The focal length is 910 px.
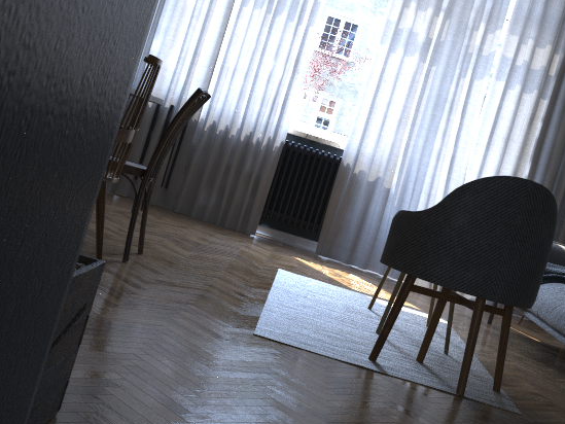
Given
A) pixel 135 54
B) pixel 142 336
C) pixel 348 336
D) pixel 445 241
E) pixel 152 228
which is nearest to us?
pixel 135 54

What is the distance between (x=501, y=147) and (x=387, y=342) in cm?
312

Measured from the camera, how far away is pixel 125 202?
6413 mm

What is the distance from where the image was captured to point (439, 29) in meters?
6.54

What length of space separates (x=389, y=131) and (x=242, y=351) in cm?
389

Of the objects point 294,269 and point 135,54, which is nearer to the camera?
point 135,54

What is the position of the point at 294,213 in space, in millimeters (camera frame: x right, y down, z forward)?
(95, 10, 6878)

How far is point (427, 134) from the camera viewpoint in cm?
660

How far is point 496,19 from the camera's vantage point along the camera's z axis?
653 centimetres

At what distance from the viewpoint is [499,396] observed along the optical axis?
3.44 metres

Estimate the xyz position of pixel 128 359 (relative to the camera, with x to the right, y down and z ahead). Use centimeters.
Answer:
(-41, 39, 250)

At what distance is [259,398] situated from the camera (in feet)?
8.16

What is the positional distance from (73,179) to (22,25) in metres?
0.36

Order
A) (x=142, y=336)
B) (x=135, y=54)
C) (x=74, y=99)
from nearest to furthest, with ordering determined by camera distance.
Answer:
(x=74, y=99) → (x=135, y=54) → (x=142, y=336)

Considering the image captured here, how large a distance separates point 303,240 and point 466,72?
5.70ft

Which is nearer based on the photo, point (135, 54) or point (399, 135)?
point (135, 54)

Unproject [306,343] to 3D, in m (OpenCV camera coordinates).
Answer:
(0.09, 0.48, 3.38)

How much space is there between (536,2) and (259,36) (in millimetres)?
2048

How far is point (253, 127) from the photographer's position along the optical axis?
668cm

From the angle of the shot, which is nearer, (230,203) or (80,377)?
(80,377)

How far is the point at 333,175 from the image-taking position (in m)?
6.85

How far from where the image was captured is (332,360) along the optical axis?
323 cm

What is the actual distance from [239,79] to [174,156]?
737 mm
